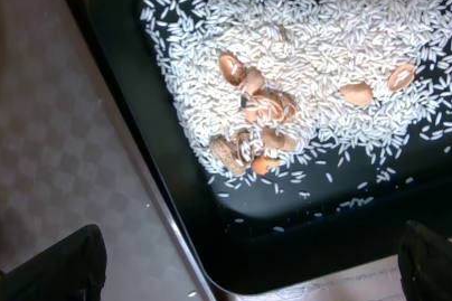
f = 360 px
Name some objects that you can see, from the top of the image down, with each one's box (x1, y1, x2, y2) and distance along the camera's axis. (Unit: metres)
brown nut: [218, 54, 246, 86], 0.206 m
brown nut: [388, 64, 416, 92], 0.203 m
brown nut: [242, 67, 265, 95], 0.205 m
brown nut: [340, 83, 374, 106], 0.206 m
brown nut: [254, 91, 284, 120], 0.207 m
brown nut: [280, 93, 296, 122], 0.208 m
brown nut: [243, 106, 260, 123], 0.210 m
brown nut: [261, 128, 296, 152], 0.213 m
brown nut: [232, 130, 254, 166], 0.214 m
brown nut: [209, 135, 245, 176], 0.218 m
brown nut: [252, 156, 280, 176], 0.219 m

